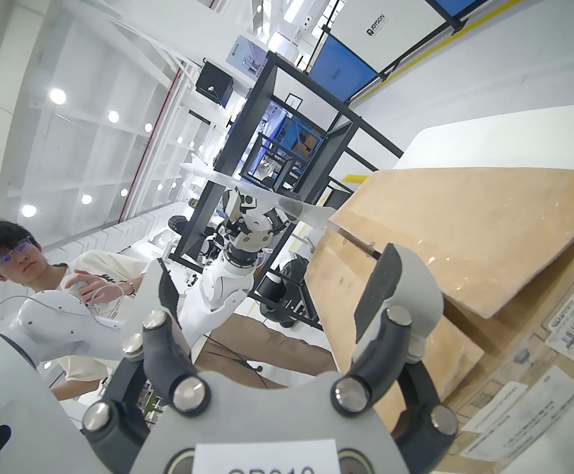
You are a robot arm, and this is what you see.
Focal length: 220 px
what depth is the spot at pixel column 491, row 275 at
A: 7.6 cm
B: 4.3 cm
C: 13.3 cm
C
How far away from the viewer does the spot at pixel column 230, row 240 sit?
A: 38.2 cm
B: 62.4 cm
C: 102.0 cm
A
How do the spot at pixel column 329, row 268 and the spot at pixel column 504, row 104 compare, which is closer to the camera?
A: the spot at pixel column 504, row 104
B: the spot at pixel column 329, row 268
B
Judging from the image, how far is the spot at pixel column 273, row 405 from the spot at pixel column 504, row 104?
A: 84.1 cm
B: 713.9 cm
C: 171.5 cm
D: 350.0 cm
C
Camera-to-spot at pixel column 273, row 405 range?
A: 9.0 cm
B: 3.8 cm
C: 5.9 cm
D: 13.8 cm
C
